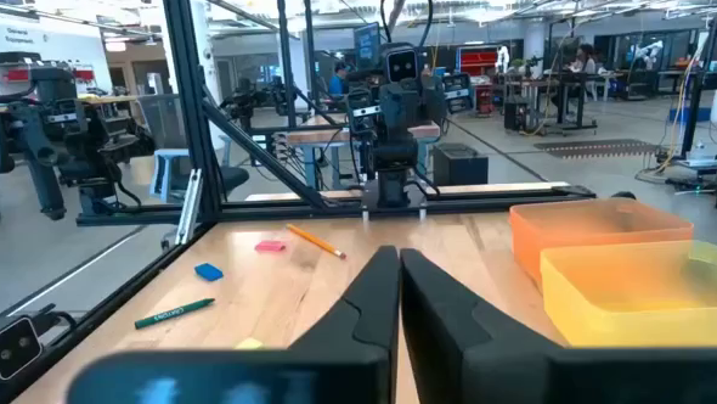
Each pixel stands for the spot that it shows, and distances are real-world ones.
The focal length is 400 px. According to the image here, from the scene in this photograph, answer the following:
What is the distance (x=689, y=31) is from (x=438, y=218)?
575.5 centimetres

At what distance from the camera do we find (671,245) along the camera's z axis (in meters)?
0.439

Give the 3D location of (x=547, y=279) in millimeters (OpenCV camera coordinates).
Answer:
(197, 80, 403)

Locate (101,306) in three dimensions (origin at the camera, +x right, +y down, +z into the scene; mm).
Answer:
(-317, 128, 489)

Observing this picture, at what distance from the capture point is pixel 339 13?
4000mm

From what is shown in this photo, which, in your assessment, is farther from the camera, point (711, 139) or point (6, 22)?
point (711, 139)

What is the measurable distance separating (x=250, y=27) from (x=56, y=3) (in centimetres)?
183.9

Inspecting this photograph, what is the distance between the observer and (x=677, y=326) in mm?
308

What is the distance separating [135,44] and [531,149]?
14.683 feet

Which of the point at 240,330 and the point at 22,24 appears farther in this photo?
the point at 22,24

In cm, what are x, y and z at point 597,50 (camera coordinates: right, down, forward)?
(288.3, -182.4, 460.5)

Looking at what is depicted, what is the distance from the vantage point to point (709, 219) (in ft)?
8.967

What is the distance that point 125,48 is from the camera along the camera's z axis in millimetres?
4151

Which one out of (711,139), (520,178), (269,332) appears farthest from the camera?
(711,139)

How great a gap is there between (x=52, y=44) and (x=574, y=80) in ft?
18.080

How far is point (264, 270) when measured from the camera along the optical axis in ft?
1.854

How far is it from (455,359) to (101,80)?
4.968 metres

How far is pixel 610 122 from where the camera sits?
4714 mm

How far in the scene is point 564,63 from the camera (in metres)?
4.583

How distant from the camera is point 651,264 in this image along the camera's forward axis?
17.87 inches

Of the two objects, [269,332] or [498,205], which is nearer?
[269,332]

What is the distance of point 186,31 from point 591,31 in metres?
5.206

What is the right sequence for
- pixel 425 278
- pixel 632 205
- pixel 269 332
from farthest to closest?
1. pixel 632 205
2. pixel 269 332
3. pixel 425 278
